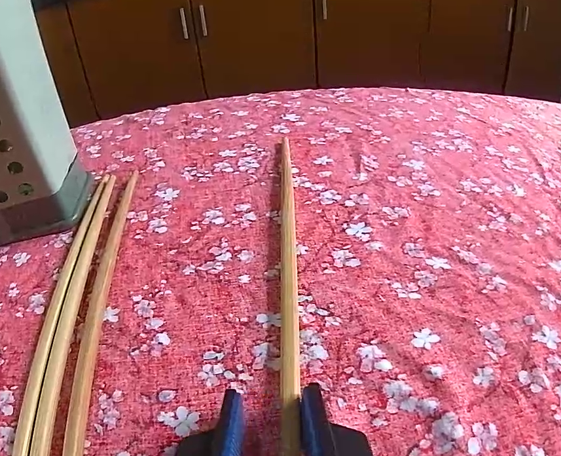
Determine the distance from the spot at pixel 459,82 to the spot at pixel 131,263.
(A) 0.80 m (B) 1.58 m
(B)
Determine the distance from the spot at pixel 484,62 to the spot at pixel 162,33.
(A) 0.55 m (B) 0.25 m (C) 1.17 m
(C)
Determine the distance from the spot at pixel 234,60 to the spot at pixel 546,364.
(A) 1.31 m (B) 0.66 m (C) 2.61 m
(A)
